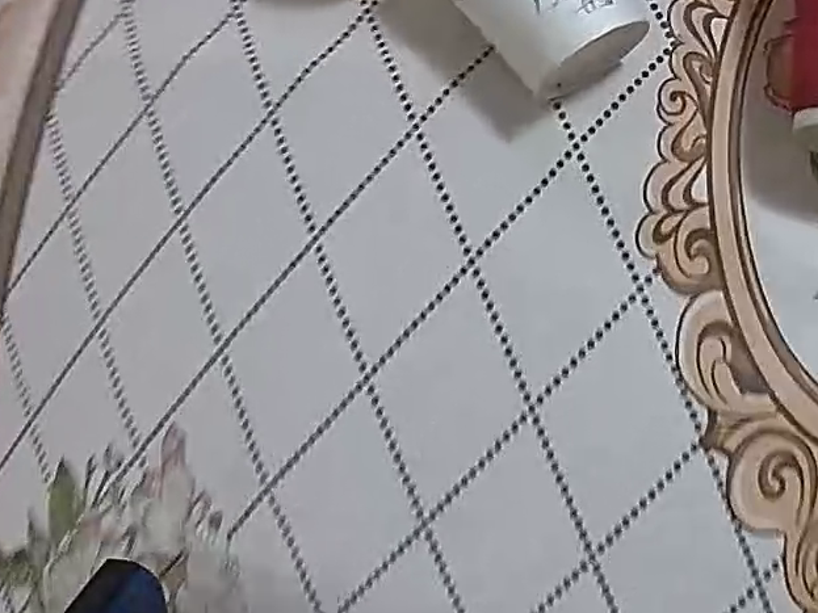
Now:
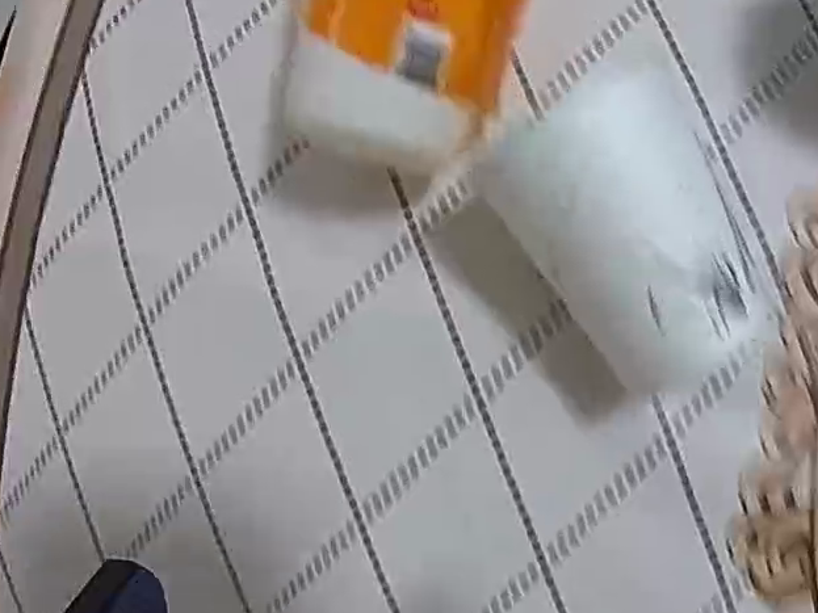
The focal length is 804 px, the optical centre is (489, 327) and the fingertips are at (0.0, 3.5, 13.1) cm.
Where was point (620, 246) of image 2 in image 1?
out of view
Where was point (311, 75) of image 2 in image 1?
out of view
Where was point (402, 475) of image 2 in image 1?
[351, 195]
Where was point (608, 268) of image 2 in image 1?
out of view
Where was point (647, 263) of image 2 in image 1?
out of view
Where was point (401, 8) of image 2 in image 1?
out of view
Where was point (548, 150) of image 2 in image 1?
out of view
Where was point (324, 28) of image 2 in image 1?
out of view
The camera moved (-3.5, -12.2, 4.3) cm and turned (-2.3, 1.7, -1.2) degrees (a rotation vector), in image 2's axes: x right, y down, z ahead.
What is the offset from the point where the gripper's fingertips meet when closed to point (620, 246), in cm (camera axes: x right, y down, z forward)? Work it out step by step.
Same point in image 1: out of view, so can't triangulate
Estimated depth ≈ 22.0 cm
Right of the camera = (x − centre x) × depth / focal length = (620 − 489) × 22.0 / 804 = 3.6 cm
Down from the camera = (y − centre y) × depth / focal length = (246 − 327) × 22.0 / 804 = -2.2 cm
From the fingertips = (right, down, depth) − fingertips = (3.6, -2.2, 22.0) − (0.0, 3.5, 13.1) = (3.6, -5.7, 8.9) cm
Between the fingers? no
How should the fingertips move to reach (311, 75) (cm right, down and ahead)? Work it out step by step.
Same point in image 1: out of view, so can't triangulate
Estimated depth ≈ 23.1 cm
Right of the camera ≈ -5.4 cm
Down from the camera ≈ -7.6 cm
From the fingertips = (right, down, depth) − fingertips = (-5.4, -7.6, 23.1) − (0.0, 3.5, 13.1) = (-5.4, -11.1, 10.0) cm
Between the fingers? no
